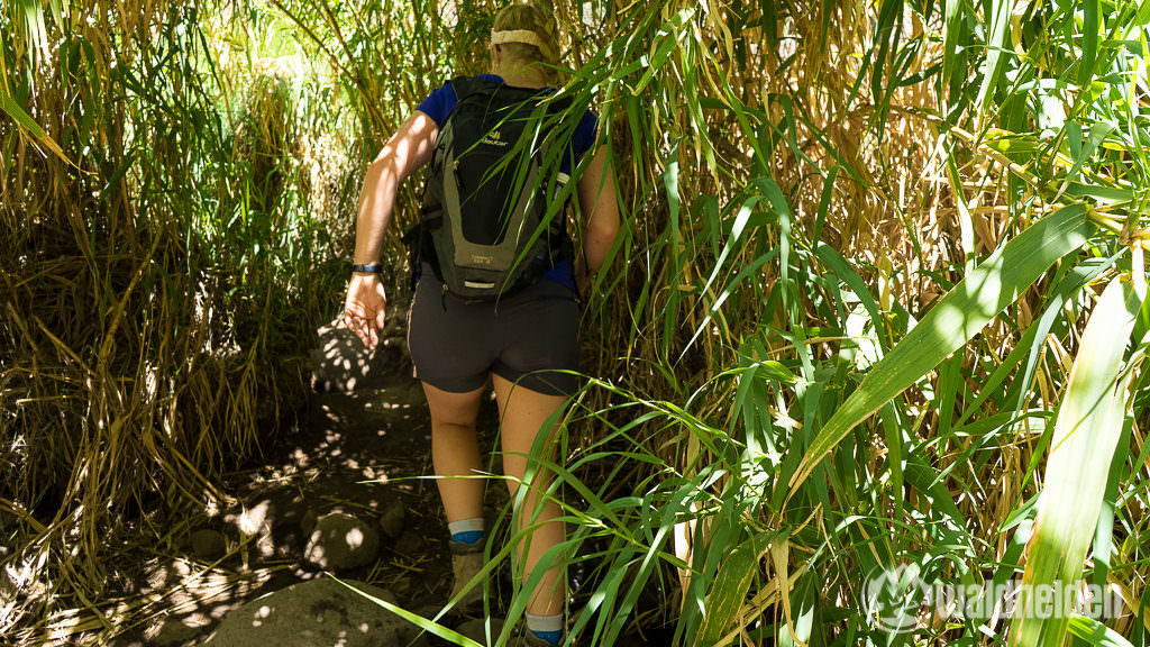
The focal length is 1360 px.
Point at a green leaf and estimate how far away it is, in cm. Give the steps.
Location: (954, 322)
Edges: (791, 479), (1085, 207)
Apparent size = sqrt((1085 - 791)^2 + (479 - 207)^2) = 401 px
Real size: about 48.4 cm
Distance from the camera = focal length * real size / apparent size = 1360 * 48.4 / 401 = 164.1 cm
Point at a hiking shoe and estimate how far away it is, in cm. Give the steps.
Location: (466, 574)
Edges: (465, 544), (469, 613)
Apparent size = sqrt((469 - 465)^2 + (613 - 544)^2) = 69 px
Real size: about 16.0 cm
Distance from the camera = focal length * real size / apparent size = 1360 * 16.0 / 69 = 315.4 cm
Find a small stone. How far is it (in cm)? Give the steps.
Location: (341, 543)
Edges: (307, 545), (379, 541)
Apparent size = sqrt((379 - 307)^2 + (545 - 541)^2) = 72 px
Real size: about 17.6 cm
Distance from the camera = focal length * real size / apparent size = 1360 * 17.6 / 72 = 332.4 cm
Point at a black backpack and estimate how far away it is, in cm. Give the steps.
Location: (494, 190)
Edges: (483, 298), (504, 84)
Apparent size = sqrt((504 - 483)^2 + (298 - 84)^2) = 215 px
Real size: about 42.6 cm
Distance from the camera = focal length * real size / apparent size = 1360 * 42.6 / 215 = 269.5 cm
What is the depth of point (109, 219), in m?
3.344
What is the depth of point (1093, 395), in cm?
157.1
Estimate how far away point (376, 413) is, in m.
4.252
